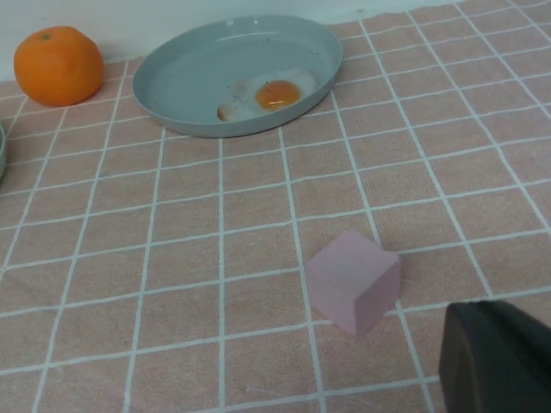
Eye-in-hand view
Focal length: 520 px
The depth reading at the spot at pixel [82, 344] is 29.1 cm.
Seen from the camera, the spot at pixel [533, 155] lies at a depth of 35.2 cm.
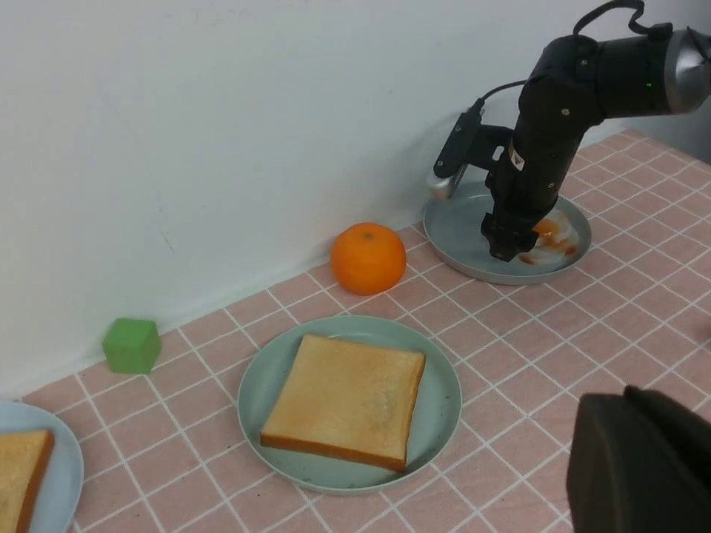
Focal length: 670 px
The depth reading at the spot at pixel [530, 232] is 64.9 cm.
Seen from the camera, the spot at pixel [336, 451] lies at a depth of 52.5 cm.
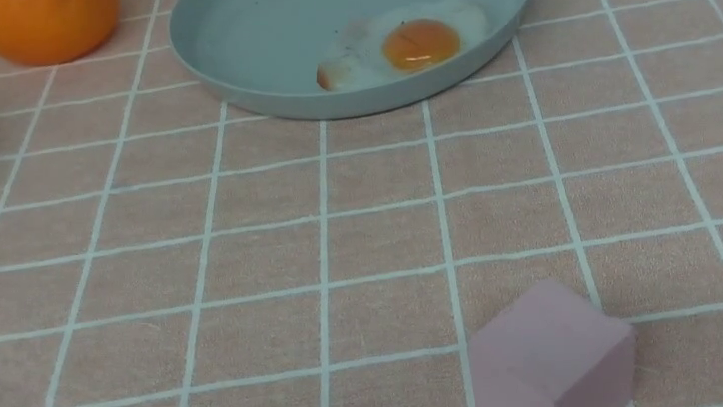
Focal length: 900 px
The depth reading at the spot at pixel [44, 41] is 49.0 cm.
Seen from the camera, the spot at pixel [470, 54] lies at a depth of 41.3 cm.
